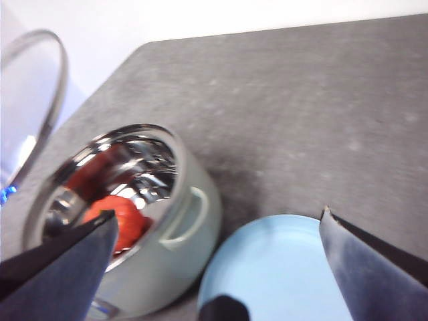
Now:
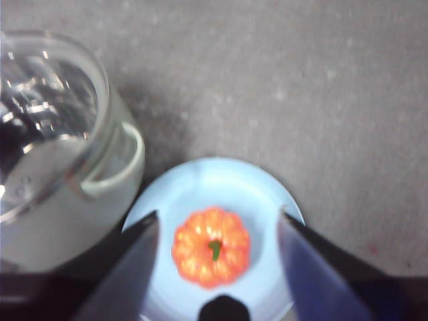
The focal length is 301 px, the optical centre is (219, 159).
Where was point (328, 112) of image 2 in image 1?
[410, 160]
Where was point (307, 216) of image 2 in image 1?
hidden
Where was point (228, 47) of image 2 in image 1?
[300, 105]
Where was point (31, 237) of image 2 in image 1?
[128, 284]
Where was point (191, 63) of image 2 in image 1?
[266, 124]
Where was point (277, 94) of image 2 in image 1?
[351, 145]
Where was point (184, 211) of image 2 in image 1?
[258, 266]
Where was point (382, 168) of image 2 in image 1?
out of view
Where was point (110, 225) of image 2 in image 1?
[192, 276]
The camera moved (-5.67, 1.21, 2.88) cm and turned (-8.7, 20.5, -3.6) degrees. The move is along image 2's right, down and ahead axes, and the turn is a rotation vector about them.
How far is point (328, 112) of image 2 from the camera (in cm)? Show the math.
Same point in image 1: (410, 160)
Lens distortion: small
With the camera's turn undone = (410, 160) rotated by (8.7, -20.5, 3.6) degrees = (284, 124)
Disparity in x = 284 - 328 = -44 px
Pixels from centre = 284 - 219 = 65 px
Depth = (focal length · move right - pixels from centre · move ahead) / disparity = (301 · (-5.67) - 65 · 2.88) / (-44) = (-1706.67 - 187.2) / (-44) = -1893.87 / (-44) = 43.0 cm
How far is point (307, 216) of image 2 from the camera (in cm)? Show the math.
Same point in image 1: hidden, so can't triangulate
Depth by eye ≈ 35.5 cm
